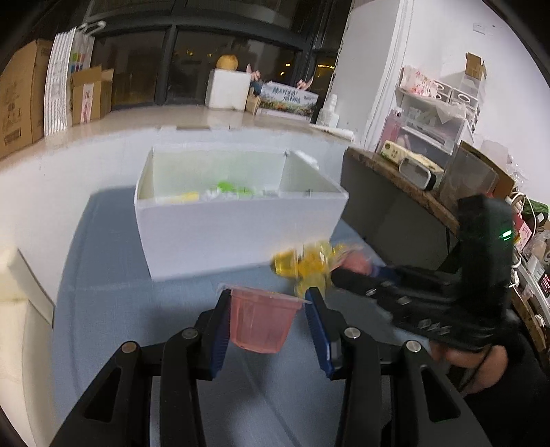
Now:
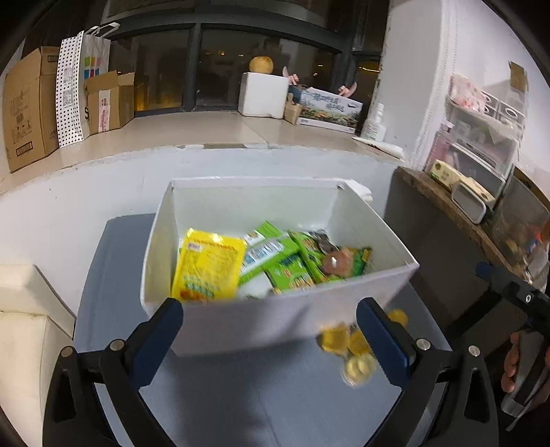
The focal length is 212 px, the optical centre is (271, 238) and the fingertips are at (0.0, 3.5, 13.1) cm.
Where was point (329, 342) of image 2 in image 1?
[281, 268]
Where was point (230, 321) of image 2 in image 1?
[198, 224]
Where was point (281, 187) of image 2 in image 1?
[238, 152]
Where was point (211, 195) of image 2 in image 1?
[183, 159]
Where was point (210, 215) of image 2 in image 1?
[182, 176]
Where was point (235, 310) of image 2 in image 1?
[202, 210]
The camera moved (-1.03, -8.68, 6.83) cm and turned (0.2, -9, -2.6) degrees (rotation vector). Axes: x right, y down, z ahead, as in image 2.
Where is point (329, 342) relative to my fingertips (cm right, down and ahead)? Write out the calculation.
In image 1: (281, 268)
Lens distortion: too large to triangulate
Estimated depth: about 23.1 cm
Right of the camera: about 7.1 cm
Down from the camera: about 12.9 cm
From the fingertips = (right, down, depth) - fingertips = (7.1, 12.9, 23.1) - (0.0, 3.5, 13.1) = (7.1, 9.4, 10.0) cm
If I closed now, would that point be between the fingertips? no
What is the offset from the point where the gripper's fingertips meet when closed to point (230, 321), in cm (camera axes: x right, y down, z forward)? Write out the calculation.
In image 1: (198, 224)
Lens distortion: too large to triangulate
Estimated depth: about 16.4 cm
Right of the camera: about -3.3 cm
Down from the camera: about 6.9 cm
From the fingertips = (right, down, depth) - fingertips = (-3.3, 6.9, 16.4) - (0.0, 3.5, 13.1) = (-3.3, 3.4, 3.3) cm
If I closed now, would that point be between the fingertips? no
